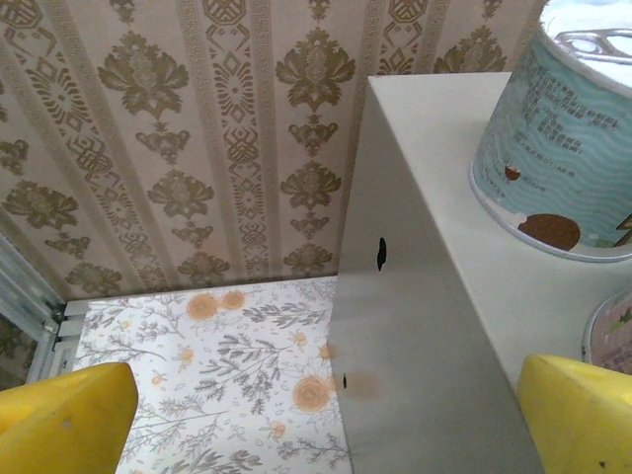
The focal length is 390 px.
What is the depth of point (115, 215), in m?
0.422
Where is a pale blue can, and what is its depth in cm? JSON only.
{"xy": [551, 177], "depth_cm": 12.4}
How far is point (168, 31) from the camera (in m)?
0.288
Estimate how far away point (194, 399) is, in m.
0.434
